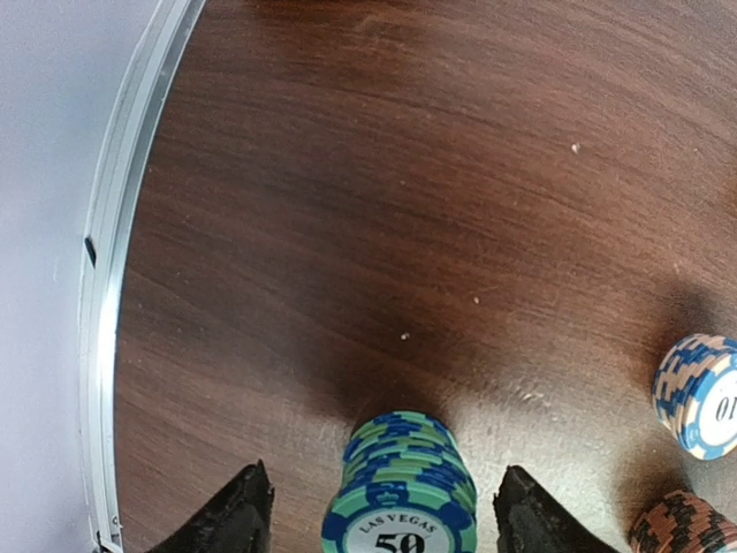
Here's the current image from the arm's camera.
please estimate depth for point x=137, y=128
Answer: 13.4cm.
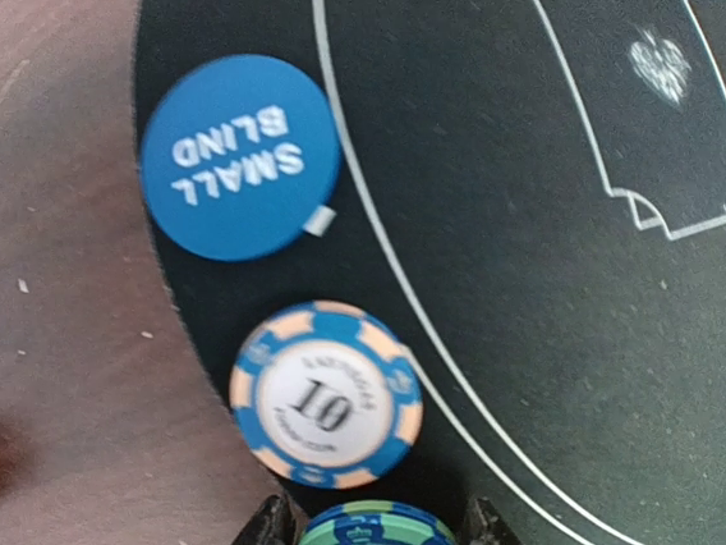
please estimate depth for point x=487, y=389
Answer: 9.2cm.
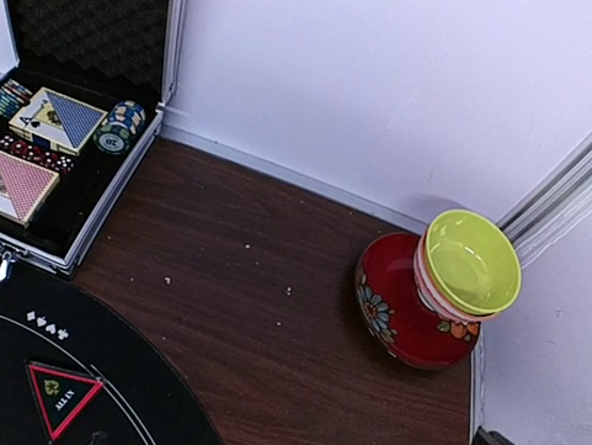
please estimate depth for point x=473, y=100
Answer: 38.5cm.
